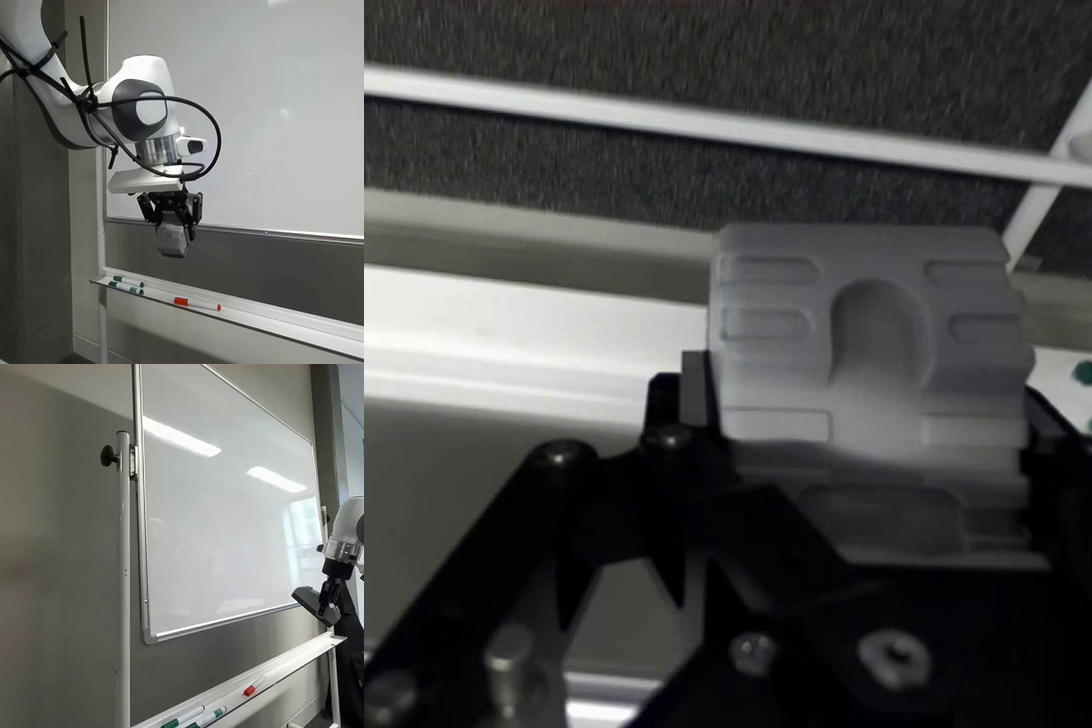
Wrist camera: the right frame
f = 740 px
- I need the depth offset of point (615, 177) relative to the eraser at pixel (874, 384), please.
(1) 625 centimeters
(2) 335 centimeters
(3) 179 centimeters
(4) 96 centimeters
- 4
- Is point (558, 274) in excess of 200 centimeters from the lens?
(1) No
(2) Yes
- 1
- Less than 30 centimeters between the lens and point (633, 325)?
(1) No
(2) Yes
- 1
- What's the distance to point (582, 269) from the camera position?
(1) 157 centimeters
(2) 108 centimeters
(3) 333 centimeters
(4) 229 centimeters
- 2
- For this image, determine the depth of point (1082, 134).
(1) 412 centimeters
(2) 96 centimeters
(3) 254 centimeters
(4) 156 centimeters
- 2
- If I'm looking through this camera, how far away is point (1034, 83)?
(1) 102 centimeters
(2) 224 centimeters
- 1
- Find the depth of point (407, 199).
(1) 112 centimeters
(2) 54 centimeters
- 1
